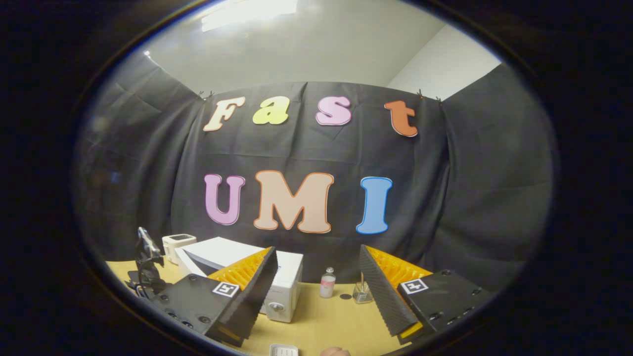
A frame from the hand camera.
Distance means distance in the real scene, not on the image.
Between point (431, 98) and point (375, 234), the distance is 40 inches.
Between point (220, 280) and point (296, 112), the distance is 34 inches.
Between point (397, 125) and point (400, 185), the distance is 14 inches.
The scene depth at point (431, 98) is 27 inches.
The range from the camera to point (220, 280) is 3 inches.
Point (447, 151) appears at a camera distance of 25 inches.
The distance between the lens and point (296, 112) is 30 inches.
